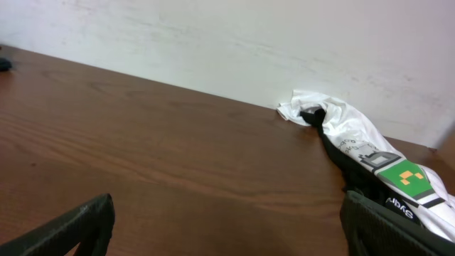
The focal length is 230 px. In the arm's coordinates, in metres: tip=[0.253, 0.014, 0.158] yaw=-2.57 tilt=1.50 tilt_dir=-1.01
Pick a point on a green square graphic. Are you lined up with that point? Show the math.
Green square graphic: at (403, 174)
Going straight down, the gripper lands: below the picture
Error right in the picture ≈ 0.274 m
Error up in the picture ≈ 0.189 m
Picture right, in the arm's axes = (cos(yaw), sin(yaw)) = (cos(-2.57), sin(-2.57)) = (-0.841, -0.541)
Picture up, in the arm's axes = (-sin(yaw), cos(yaw)) = (0.541, -0.841)
Move = error right · picture right + error up · picture up = 0.274 · (-0.841, -0.541) + 0.189 · (0.541, -0.841) = (-0.128, -0.307) m
New position = tip + move = (0.253, 0.014) + (-0.128, -0.307) = (0.125, -0.293) m
Distance to move = √((-0.128)² + (-0.307)²) = 0.333 m
Lined up (within 0.02 m)? 0.333 ≥ 0.02, so no
